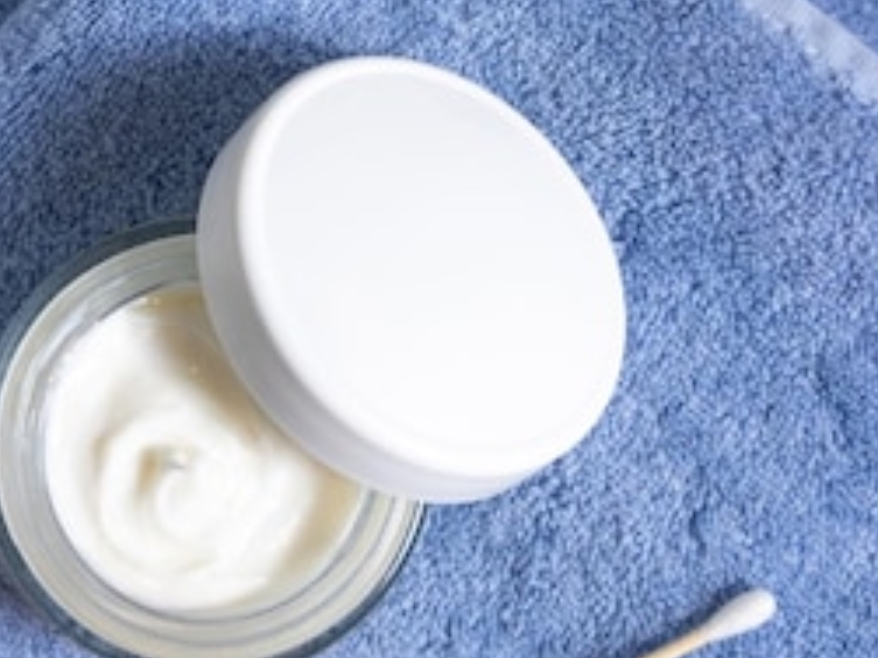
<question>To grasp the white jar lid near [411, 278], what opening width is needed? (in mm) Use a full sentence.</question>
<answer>The real width of the white jar lid near [411, 278] is roughly 68mm.</answer>
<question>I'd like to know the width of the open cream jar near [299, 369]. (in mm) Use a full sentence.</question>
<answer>A grasp on the open cream jar near [299, 369] requires a jaw opening of about 58mm.</answer>
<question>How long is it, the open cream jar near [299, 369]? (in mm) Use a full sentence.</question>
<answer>A ruler laid along the open cream jar near [299, 369] would read about 104mm.</answer>
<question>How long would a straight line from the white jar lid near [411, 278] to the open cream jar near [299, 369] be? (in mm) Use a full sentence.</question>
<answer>The straight-line distance between the white jar lid near [411, 278] and the open cream jar near [299, 369] is 27mm.</answer>
